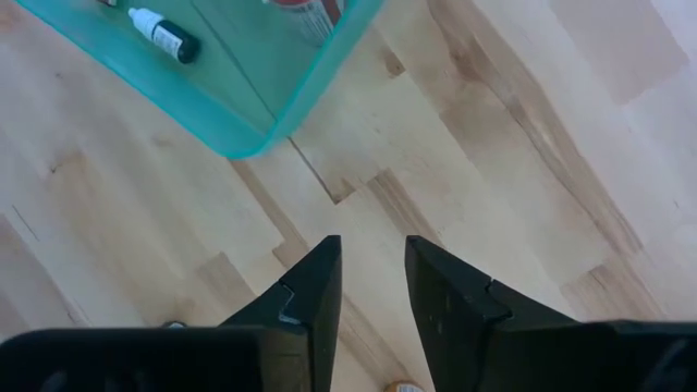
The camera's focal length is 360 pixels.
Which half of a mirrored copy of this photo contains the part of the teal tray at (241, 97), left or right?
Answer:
Right
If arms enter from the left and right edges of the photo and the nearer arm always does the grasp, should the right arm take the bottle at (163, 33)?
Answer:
No
